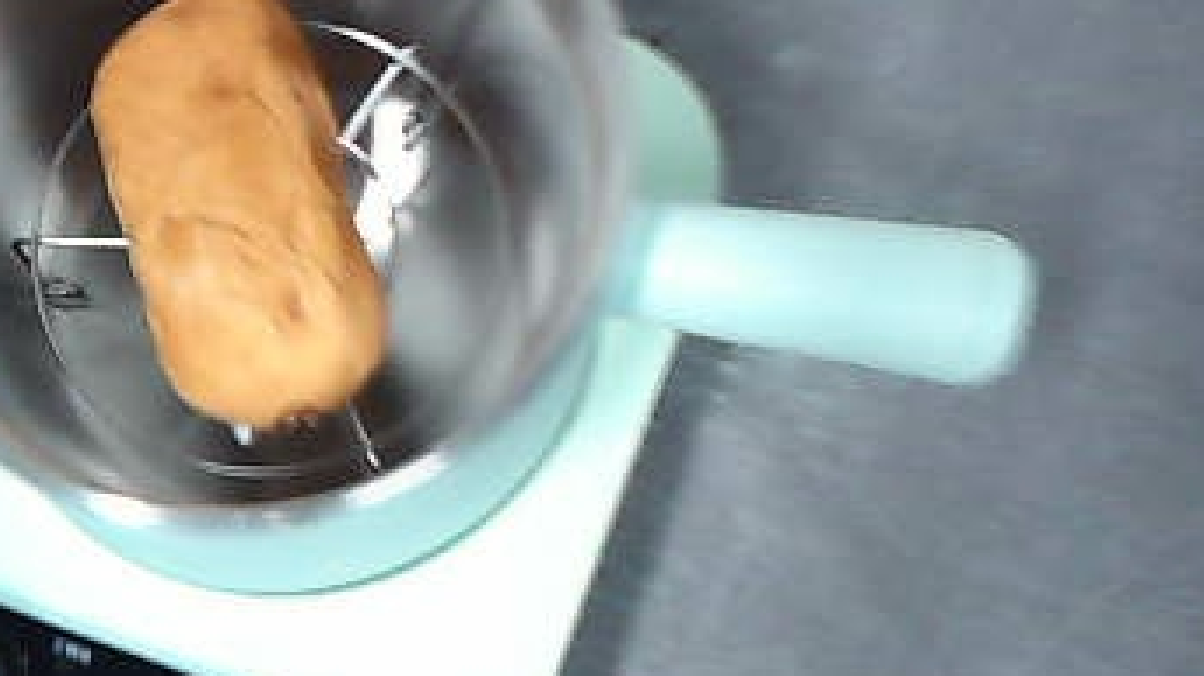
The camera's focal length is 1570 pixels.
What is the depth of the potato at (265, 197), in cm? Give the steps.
Real size ≈ 4.4 cm
Edge pixels: (126, 236), (342, 177)
Size in the image = √((342 - 126)² + (236 - 177)²) = 224 px
Distance = focal length · real size / size in the image = 1570 · 4.4 / 224 = 30.8 cm
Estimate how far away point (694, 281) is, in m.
0.32
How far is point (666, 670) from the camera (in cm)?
42.6
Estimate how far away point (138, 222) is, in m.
0.31
